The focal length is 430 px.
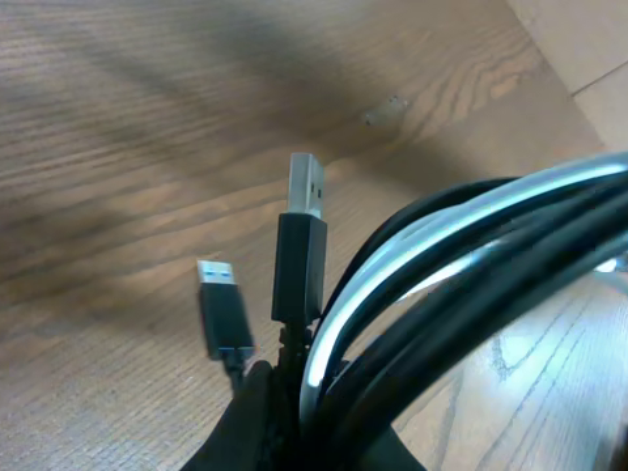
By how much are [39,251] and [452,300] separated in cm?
21.7

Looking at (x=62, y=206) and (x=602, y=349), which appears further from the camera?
(x=602, y=349)

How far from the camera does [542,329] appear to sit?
17.22 inches

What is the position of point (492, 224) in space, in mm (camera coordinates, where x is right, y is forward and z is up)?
(34, 80, 2)

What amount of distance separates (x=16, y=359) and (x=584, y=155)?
2.548ft

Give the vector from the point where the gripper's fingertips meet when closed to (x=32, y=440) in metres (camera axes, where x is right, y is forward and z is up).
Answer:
(-0.123, 0.090, -0.057)

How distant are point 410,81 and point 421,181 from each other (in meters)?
0.132

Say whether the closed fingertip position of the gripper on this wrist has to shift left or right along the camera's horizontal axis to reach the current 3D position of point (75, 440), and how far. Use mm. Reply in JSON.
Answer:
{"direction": "left", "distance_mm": 108}

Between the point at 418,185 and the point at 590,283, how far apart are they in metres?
0.294

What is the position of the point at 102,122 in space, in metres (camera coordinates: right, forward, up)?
(-0.130, 0.258, 0.070)

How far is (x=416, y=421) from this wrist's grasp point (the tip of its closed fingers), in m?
0.246

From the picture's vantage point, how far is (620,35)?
683 millimetres

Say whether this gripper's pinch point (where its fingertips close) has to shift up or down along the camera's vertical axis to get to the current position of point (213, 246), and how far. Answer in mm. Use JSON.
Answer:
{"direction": "up", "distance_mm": 27}

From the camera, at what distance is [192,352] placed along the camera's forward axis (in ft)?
0.779

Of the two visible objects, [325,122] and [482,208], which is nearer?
[482,208]

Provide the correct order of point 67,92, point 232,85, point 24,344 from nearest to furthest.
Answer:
point 24,344 → point 67,92 → point 232,85

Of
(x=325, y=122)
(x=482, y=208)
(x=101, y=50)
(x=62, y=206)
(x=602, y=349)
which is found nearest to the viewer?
(x=482, y=208)

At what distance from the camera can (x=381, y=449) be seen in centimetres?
6.0

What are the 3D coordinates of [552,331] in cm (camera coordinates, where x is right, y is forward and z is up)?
(24.9, 44.6, -10.0)

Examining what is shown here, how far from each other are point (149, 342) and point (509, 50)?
69.4 centimetres

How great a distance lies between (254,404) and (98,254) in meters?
0.191

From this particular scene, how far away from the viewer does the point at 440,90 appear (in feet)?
1.655

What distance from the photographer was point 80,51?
0.267 metres

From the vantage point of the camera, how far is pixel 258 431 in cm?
6.5

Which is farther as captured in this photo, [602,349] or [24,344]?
[602,349]

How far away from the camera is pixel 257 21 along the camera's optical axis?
1.217 ft

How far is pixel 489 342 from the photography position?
0.384 meters
